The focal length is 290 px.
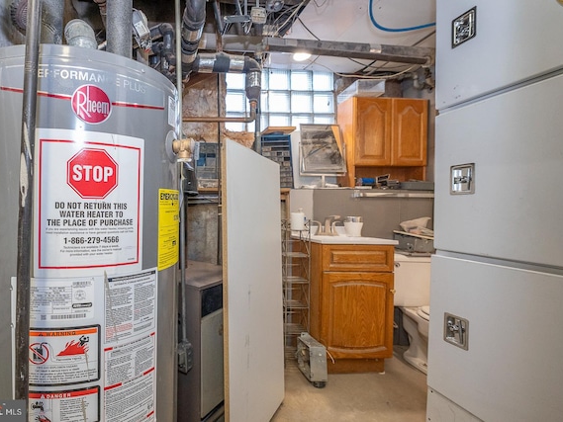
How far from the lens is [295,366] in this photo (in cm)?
216

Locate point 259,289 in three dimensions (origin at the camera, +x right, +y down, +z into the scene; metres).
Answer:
(-0.11, 0.38, 1.44)

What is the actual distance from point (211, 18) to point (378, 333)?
244 centimetres

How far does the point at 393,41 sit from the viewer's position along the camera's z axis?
2.81 metres

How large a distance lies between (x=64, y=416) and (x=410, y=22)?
3.15 meters

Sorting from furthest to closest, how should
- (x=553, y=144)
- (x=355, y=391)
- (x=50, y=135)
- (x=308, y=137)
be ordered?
(x=308, y=137)
(x=355, y=391)
(x=553, y=144)
(x=50, y=135)

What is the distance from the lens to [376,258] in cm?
212

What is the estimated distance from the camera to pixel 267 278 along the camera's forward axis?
1547mm

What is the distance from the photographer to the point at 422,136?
10.1 feet

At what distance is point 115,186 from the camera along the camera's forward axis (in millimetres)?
586

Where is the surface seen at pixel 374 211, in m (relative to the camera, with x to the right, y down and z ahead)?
(0.86, 0.01, 2.74)

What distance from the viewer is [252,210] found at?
4.55 ft

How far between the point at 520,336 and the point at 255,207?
3.42ft

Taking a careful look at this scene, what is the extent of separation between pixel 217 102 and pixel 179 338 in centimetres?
185

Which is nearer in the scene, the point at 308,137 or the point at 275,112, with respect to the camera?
the point at 308,137

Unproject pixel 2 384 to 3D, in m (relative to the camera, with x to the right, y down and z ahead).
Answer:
(-0.56, 0.35, 0.57)

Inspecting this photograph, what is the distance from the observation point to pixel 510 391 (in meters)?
0.77

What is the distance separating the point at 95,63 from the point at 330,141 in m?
2.61

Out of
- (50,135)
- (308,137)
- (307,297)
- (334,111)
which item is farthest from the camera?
(334,111)

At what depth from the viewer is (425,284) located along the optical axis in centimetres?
247

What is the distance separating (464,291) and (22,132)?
113cm

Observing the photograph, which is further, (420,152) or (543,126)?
(420,152)

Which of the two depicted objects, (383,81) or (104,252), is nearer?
(104,252)
